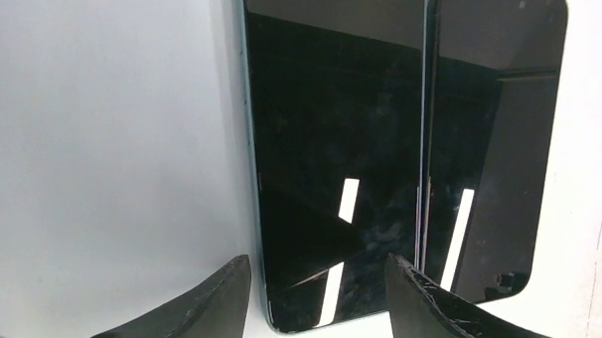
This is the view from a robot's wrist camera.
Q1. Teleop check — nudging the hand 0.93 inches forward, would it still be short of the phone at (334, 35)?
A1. Yep.

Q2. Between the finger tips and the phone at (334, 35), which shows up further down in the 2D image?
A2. The finger tips.

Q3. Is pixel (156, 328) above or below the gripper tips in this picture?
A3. Below.

